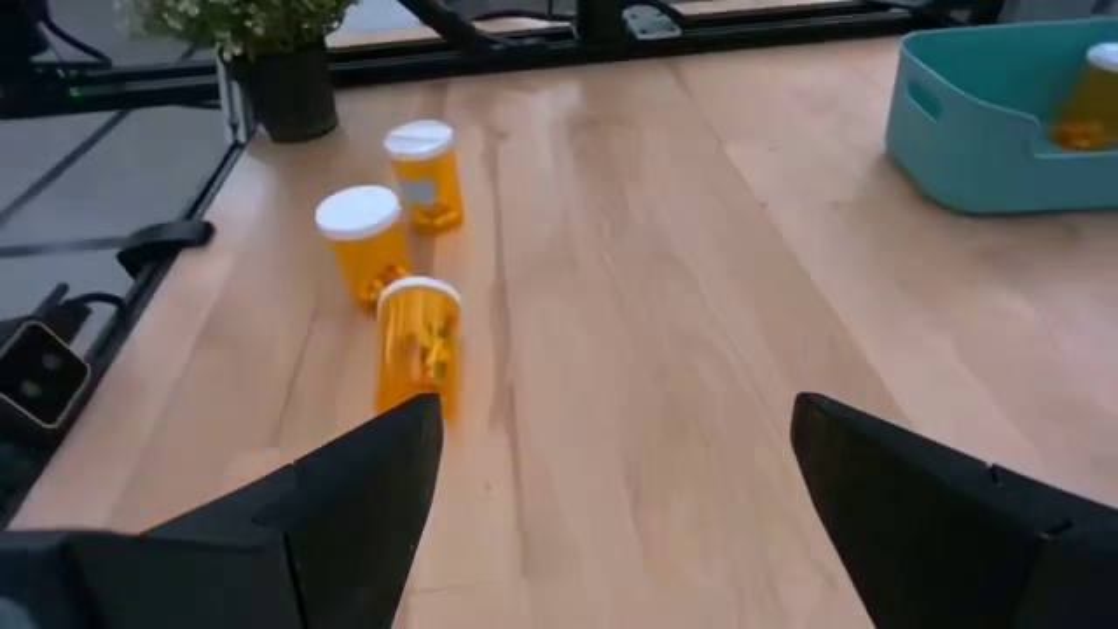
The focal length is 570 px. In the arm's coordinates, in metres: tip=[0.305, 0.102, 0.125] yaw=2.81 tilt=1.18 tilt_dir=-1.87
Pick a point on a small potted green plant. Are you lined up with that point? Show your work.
Small potted green plant: pixel (262, 42)
Spot straight below the gripper: below the image
Offset right in the image ≈ -0.240 m
Offset up in the image ≈ 0.377 m
Image right, in the arm's axes = (cos(yaw), sin(yaw)) = (cos(2.81), sin(2.81)) = (-0.946, 0.326)
Image up, in the arm's axes = (-sin(yaw), cos(yaw)) = (-0.326, -0.946)
Move = offset right × image right + offset up × image up = -0.240 × (-0.946, 0.326) + 0.377 × (-0.326, -0.946) = (0.104, -0.435) m
Goal = tip + move = (0.305, 0.102) + (0.104, -0.435) = (0.409, -0.333) m
Length of the move = √(0.104² + (-0.435)²) = 0.447 m
Lined up (within 0.02 m)? 0.447 ≥ 0.02, so no
